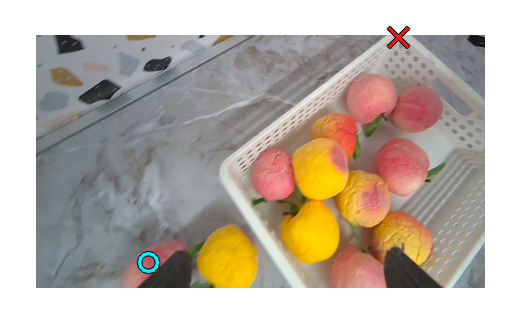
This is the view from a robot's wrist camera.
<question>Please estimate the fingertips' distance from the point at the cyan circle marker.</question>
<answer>About 21.5 centimetres.</answer>
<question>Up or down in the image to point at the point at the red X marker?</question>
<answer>Up.</answer>
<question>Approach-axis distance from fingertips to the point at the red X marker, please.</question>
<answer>About 30.1 centimetres.</answer>
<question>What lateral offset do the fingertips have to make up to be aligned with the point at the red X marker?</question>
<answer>17.0 centimetres right.</answer>
